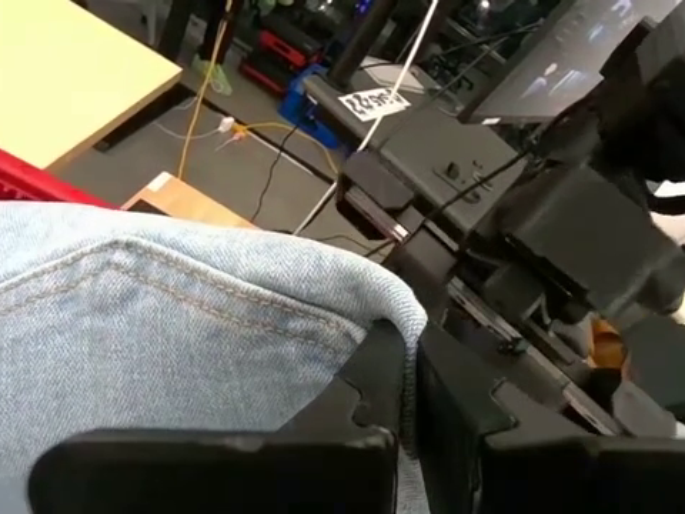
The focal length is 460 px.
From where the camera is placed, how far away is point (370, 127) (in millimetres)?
872

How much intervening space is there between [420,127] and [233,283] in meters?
0.932

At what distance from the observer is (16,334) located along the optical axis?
12.8 centimetres

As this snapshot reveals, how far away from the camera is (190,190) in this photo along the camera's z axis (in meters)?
0.712

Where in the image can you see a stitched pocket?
(210, 343)

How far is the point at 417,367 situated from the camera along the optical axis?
0.288 feet

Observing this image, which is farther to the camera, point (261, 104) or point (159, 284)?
point (261, 104)

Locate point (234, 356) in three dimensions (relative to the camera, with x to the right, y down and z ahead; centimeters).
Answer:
(-2.9, 2.7, 12.4)

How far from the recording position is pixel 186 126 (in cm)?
214.2

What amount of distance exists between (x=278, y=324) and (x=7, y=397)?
0.079m

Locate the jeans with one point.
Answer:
(146, 329)

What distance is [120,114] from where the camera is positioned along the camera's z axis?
0.700m

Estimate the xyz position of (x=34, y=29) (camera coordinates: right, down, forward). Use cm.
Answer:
(-47.1, -34.9, 71.1)

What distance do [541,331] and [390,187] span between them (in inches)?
3.61

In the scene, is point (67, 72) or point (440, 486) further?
point (67, 72)

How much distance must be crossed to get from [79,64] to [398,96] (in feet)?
2.069

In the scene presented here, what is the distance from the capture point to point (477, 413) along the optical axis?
0.063 metres

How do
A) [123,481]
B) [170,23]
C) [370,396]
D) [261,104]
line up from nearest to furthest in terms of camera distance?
1. [123,481]
2. [370,396]
3. [170,23]
4. [261,104]

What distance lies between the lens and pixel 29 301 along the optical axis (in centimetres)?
12.9
